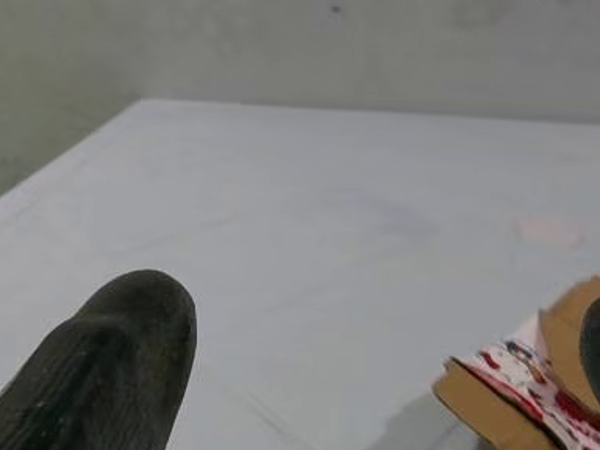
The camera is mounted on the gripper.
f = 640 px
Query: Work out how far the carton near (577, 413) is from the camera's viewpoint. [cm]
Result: 23.8 centimeters.
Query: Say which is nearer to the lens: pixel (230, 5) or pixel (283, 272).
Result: Pixel (283, 272).
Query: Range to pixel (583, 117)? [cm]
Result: 85.6 centimeters.
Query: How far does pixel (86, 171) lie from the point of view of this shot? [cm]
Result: 53.7 centimeters.
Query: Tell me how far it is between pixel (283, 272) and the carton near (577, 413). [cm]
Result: 17.9 centimeters.
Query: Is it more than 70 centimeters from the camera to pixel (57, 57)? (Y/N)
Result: Y.
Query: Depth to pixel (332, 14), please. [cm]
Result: 84.6 centimeters.
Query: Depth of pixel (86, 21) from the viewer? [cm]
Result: 86.5 centimeters.
